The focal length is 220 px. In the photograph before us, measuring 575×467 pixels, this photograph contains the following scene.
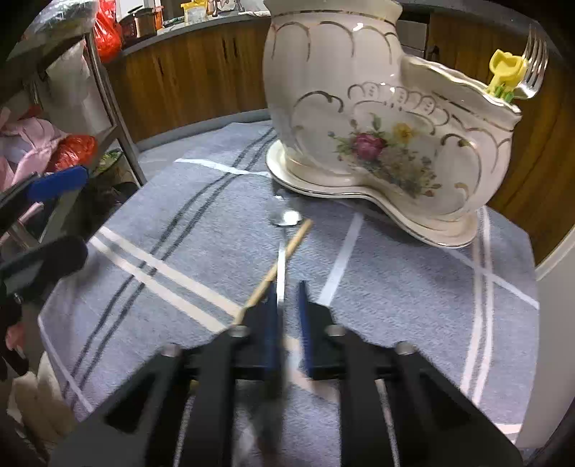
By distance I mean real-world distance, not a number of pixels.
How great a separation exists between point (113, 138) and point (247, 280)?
2.496ft

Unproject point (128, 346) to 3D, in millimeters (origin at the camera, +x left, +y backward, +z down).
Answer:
(105, -106, 74)

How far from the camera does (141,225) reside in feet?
0.551

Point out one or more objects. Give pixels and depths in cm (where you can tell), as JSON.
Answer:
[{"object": "wooden chopstick", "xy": [263, 285]}, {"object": "metal spoon", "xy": [281, 267], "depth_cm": 14.0}, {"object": "metal fork", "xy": [535, 68]}]

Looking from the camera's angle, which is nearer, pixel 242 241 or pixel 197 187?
pixel 242 241

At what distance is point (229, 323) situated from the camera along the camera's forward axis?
119mm

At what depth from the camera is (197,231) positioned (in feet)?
0.530

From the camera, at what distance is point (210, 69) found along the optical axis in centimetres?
100.2

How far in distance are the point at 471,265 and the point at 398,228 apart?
0.073 meters

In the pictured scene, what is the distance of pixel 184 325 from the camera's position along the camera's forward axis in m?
0.118

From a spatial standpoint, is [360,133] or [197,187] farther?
[197,187]

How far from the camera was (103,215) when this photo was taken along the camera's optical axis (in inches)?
26.54

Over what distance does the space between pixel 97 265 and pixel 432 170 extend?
256mm

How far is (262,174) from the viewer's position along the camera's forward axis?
198mm

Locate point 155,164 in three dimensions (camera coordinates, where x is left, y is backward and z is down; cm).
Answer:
(82.4, -118.1, -45.5)

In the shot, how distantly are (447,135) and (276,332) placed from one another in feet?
0.386

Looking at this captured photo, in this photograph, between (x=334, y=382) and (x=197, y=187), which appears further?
(x=197, y=187)

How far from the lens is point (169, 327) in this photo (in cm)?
11.6
